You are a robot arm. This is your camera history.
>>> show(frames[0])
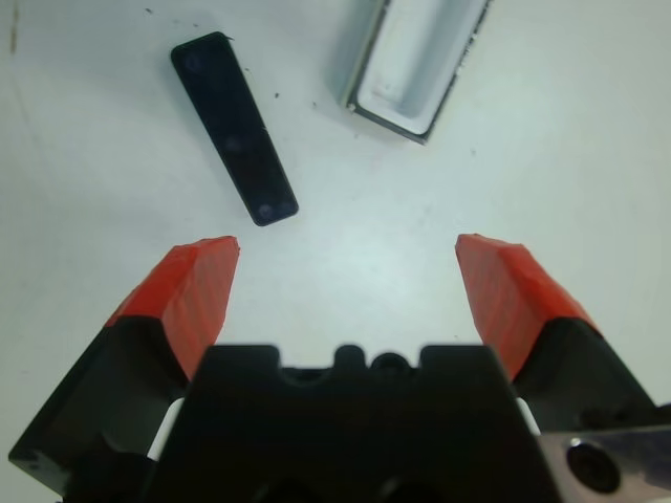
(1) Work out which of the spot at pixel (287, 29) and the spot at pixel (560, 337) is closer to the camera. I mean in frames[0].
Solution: The nearer to the camera, of the spot at pixel (287, 29) and the spot at pixel (560, 337), is the spot at pixel (560, 337).
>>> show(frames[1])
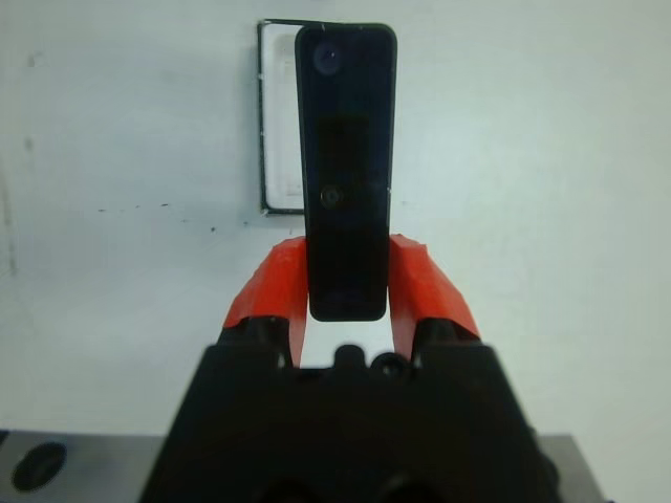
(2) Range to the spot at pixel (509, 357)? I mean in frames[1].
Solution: The spot at pixel (509, 357) lies at roughly 0.227 meters from the camera.
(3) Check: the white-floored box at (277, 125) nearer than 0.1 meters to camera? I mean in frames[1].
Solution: No
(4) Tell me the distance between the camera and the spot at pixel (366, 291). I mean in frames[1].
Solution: Along the camera's viewing axis, the spot at pixel (366, 291) is 0.118 meters out.
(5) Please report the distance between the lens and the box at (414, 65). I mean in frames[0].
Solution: The depth at the box at (414, 65) is 0.166 meters.
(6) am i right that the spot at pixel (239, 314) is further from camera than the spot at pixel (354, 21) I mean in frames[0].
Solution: Yes
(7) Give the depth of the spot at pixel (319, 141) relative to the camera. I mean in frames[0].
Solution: The spot at pixel (319, 141) sits 0.178 meters from the camera.
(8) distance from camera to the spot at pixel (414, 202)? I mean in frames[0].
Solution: Seen from the camera, the spot at pixel (414, 202) lies at a depth of 0.207 meters.
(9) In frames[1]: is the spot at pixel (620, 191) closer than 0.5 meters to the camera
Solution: Yes
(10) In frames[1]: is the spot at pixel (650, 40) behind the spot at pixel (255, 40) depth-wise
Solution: Yes
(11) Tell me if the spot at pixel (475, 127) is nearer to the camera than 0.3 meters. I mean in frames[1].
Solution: Yes
